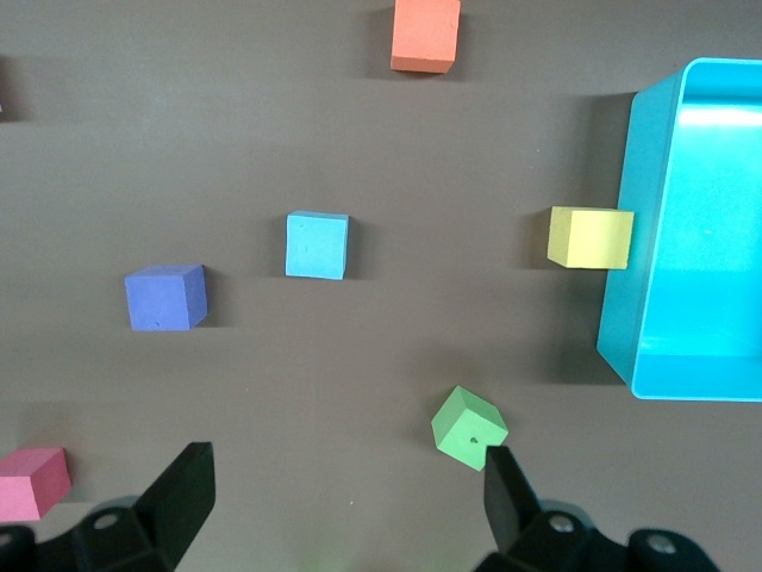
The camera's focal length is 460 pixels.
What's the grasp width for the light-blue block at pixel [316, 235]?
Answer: 59 mm.
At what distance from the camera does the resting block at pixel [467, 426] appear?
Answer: 520 mm.
